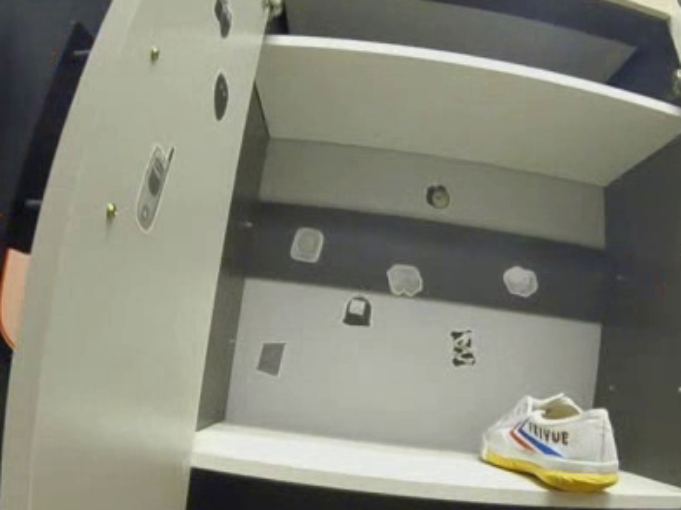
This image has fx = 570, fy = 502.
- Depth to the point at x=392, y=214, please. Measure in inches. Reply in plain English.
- 28.8 inches or so.
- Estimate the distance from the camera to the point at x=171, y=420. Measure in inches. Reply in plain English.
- It's about 13.4 inches away.
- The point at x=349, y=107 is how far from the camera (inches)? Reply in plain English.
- Approximately 25.8 inches.
